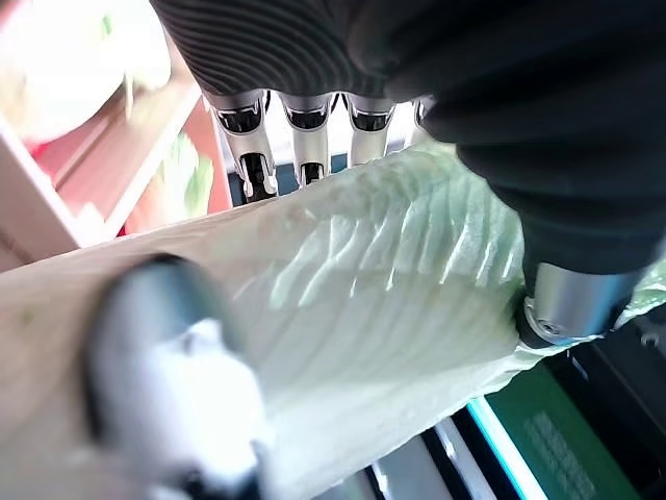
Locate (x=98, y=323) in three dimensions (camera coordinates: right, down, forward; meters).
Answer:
(-0.048, 0.011, 0.066)

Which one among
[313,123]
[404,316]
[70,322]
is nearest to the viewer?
[70,322]

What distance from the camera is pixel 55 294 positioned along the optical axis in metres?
0.07

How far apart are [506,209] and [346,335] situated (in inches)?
2.59

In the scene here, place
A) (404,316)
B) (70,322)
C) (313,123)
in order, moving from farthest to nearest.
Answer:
(313,123)
(404,316)
(70,322)

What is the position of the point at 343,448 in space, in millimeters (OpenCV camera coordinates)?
(1, 49, 90)

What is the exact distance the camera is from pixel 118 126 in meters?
0.43

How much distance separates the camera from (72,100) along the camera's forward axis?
26.9cm

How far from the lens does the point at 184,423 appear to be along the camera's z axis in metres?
0.07

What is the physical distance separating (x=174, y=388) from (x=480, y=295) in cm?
8.5

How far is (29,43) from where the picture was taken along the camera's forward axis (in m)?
0.24

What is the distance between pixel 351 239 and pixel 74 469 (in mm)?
80

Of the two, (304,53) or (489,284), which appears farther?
(489,284)

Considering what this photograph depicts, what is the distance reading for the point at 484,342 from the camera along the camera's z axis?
100 millimetres

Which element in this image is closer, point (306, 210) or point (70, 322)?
point (70, 322)

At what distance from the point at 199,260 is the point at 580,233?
0.275ft

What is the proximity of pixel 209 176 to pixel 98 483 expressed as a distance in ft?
1.85

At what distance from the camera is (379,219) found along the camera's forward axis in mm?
97

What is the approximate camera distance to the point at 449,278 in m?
0.10

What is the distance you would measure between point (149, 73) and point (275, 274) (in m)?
0.54

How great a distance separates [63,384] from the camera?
0.208ft

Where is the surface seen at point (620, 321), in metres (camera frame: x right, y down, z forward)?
(0.073, 0.013, 0.085)

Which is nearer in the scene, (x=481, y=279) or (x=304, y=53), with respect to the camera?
(x=304, y=53)
